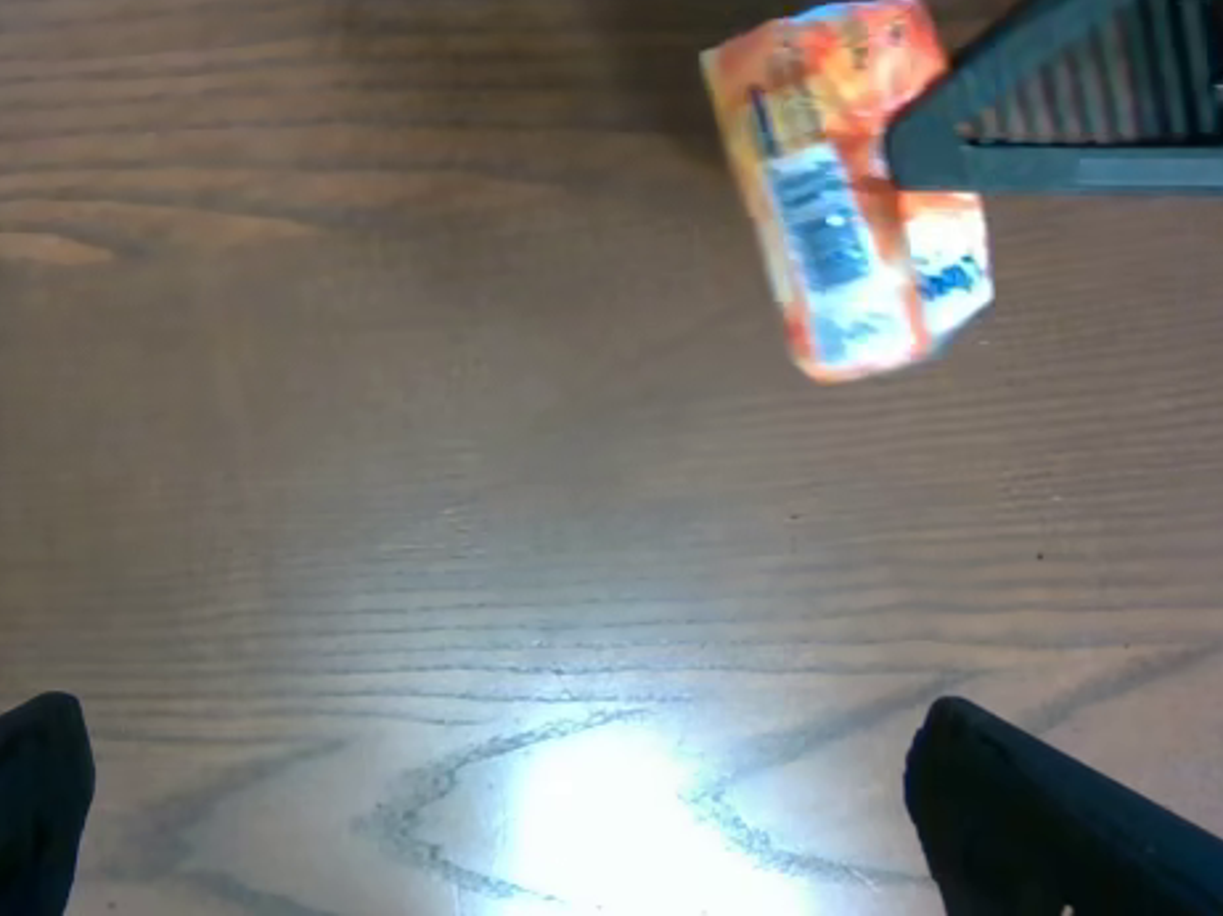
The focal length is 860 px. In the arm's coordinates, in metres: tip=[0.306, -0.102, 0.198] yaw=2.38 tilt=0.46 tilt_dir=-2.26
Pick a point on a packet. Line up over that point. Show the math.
Packet: pixel (872, 244)
Spot straight below the gripper: (513, 538)
Gap right in the picture ≈ 0.077 m
Gap up in the picture ≈ 0.076 m
Picture right, in the arm's axes = (cos(yaw), sin(yaw)) = (cos(2.38), sin(2.38)) = (-0.724, 0.690)
Picture up, in the arm's axes = (-sin(yaw), cos(yaw)) = (-0.690, -0.724)
Move = gap right × picture right + gap up × picture up = 0.077 × (-0.724, 0.690) + 0.076 × (-0.690, -0.724) = (-0.108, -0.002) m
Goal = tip + move = (0.306, -0.102) + (-0.108, -0.002) = (0.198, -0.104) m
Distance to move = √((-0.108)² + (-0.002)²) = 0.108 m
Lined up already (within 0.02 m)? 0.108 ≥ 0.02, so no
